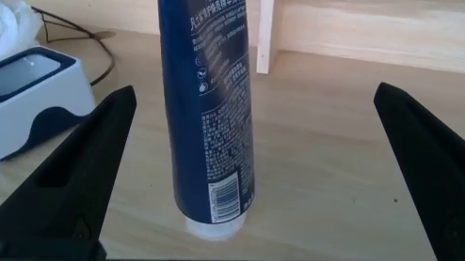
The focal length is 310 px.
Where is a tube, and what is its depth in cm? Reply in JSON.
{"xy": [208, 79], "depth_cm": 14.2}
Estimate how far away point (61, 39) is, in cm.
57.4
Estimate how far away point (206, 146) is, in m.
0.160
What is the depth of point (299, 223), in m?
0.233
